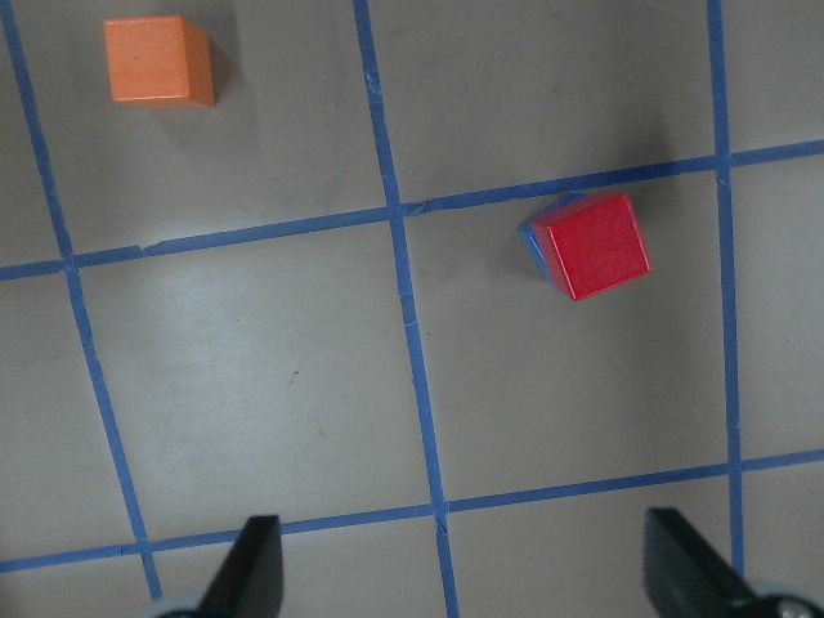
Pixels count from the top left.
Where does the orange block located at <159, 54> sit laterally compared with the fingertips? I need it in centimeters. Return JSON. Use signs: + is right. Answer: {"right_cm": -17.0}
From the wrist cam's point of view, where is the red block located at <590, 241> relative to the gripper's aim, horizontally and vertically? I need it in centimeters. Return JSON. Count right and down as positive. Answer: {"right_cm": 8.7, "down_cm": -7.6}
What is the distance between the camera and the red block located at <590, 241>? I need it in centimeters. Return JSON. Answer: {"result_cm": 34.0}
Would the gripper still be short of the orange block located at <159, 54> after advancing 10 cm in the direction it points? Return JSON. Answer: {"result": true}
